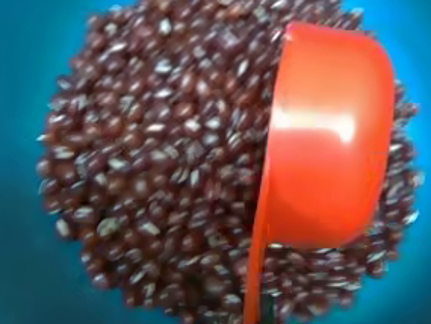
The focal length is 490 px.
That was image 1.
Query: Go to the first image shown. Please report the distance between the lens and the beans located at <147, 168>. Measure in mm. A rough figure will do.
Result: 160 mm
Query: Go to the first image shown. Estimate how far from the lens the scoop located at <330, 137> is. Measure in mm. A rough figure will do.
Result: 125 mm
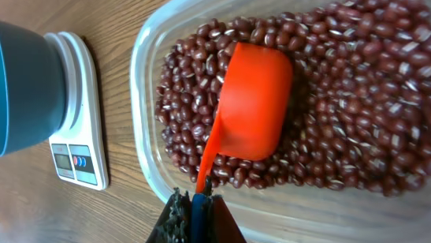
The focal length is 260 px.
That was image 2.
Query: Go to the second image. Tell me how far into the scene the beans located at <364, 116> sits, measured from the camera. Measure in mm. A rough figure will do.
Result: 110 mm
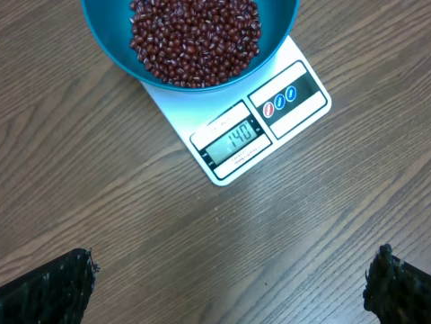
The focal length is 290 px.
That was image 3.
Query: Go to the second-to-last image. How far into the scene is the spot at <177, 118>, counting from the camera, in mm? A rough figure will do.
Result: 149 mm
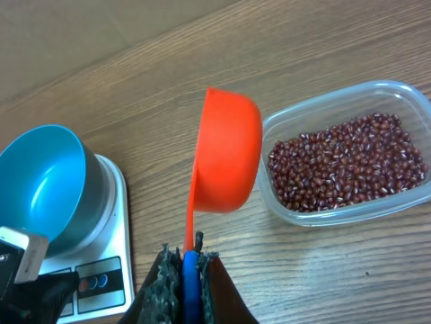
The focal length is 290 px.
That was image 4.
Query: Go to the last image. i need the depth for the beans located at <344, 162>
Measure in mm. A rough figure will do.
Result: 290 mm
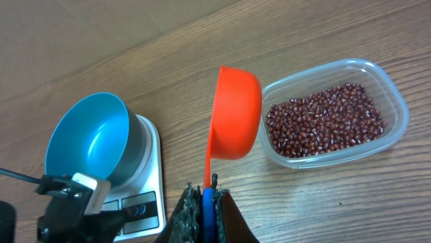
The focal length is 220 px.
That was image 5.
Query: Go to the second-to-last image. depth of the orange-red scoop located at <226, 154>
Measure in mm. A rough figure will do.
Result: 120 mm
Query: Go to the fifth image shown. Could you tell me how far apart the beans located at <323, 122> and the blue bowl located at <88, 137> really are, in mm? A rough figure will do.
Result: 399 mm
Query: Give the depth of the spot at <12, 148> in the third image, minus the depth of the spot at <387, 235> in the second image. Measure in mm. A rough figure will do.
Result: 186 mm
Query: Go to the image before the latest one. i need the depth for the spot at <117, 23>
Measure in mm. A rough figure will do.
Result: 488 mm
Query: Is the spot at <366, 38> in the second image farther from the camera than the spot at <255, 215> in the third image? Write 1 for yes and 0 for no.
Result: 0
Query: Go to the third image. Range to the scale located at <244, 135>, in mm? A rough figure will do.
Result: 302 mm
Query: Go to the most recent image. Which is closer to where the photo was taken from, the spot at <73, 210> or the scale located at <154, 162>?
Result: the spot at <73, 210>
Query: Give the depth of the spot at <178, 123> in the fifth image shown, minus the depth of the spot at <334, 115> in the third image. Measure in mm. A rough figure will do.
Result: 100 mm
